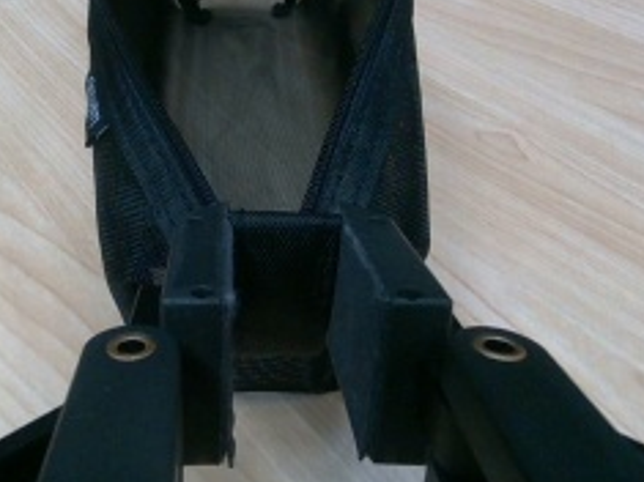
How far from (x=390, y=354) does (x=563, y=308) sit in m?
0.133

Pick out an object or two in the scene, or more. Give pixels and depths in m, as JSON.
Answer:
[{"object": "pouch", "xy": [258, 94], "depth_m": 0.243}]

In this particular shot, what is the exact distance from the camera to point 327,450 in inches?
6.21

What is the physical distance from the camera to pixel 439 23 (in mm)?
293

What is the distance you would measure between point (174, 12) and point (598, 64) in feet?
0.617

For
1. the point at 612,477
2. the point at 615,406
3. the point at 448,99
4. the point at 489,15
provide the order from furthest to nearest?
the point at 489,15 → the point at 448,99 → the point at 615,406 → the point at 612,477

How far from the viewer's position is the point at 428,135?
24.1cm

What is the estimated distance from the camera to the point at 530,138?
245 millimetres

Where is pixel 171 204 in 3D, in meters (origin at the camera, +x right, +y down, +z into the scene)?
(-0.028, -0.007, 0.107)

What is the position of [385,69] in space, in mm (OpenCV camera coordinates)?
(14, -40, 144)

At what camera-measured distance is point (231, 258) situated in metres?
0.085

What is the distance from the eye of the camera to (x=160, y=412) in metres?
0.060

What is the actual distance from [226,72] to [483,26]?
0.128m

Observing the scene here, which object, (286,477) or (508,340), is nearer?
(508,340)

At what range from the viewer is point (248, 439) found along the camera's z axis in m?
0.156

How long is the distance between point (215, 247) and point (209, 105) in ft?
0.535

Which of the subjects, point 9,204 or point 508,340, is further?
point 9,204

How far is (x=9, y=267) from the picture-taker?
17.9 cm
